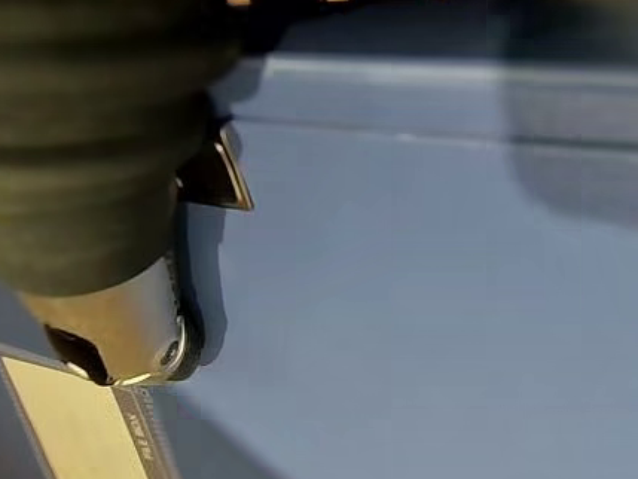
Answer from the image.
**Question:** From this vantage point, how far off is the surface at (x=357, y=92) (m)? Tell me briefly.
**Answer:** The surface at (x=357, y=92) lies at roughly 0.070 m from the camera.

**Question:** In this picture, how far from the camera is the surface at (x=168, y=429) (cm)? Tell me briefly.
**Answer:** The surface at (x=168, y=429) appears at a camera distance of 14.0 cm.

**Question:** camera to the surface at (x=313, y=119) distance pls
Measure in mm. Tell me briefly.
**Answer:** The camera sees the surface at (x=313, y=119) at a depth of 73 mm.

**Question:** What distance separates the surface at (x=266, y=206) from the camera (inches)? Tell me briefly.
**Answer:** The surface at (x=266, y=206) lies at roughly 3.3 in from the camera.

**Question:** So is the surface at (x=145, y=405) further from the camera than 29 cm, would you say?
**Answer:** no

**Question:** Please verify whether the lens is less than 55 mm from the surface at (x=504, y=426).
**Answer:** no

